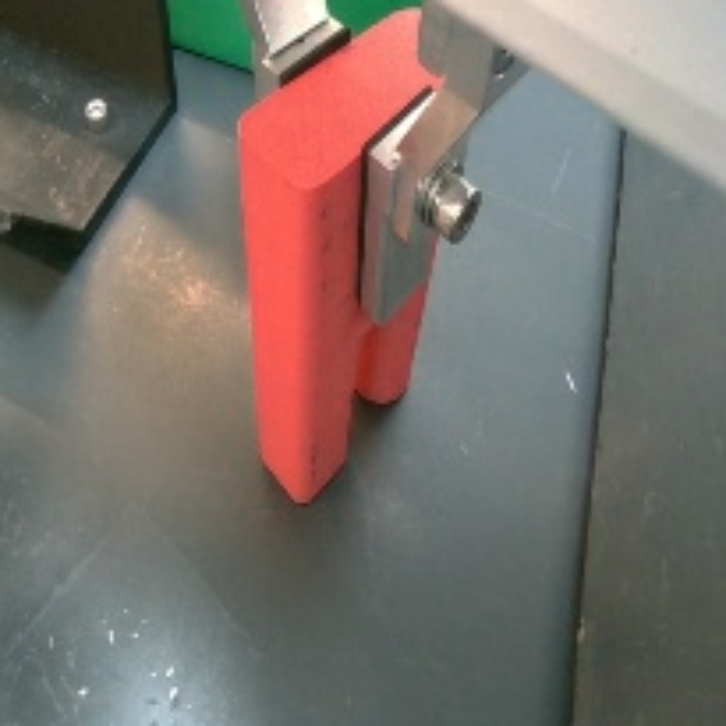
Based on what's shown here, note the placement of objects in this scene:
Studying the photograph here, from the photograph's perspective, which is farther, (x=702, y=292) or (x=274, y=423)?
(x=702, y=292)

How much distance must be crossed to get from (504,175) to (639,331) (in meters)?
0.089

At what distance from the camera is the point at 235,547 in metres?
0.176

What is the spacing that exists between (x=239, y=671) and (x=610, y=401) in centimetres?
14.7

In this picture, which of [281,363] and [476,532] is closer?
[281,363]

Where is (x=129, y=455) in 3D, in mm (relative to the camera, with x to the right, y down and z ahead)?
(-80, 24, 183)

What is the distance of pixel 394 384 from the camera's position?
203 mm

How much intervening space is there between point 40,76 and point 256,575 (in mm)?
205

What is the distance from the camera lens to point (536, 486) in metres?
0.203

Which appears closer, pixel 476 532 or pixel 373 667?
pixel 373 667

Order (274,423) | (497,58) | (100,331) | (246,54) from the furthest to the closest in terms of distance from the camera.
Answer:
(246,54)
(100,331)
(274,423)
(497,58)

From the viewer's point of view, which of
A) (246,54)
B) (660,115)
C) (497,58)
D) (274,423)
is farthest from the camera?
(246,54)

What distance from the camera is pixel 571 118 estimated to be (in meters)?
0.300

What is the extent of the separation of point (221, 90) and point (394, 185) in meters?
0.184

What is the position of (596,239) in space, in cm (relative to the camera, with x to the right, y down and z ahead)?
(10.8, -4.3, 26.2)

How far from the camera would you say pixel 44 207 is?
21.4cm

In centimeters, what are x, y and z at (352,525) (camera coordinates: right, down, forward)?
(-0.4, 4.1, 18.5)

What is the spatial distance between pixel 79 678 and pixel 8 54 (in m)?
0.221

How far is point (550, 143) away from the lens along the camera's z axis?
0.288m

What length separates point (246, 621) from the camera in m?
0.167

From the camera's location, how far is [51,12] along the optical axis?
9.51 inches

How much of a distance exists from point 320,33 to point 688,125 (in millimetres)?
94

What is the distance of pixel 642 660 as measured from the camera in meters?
0.158
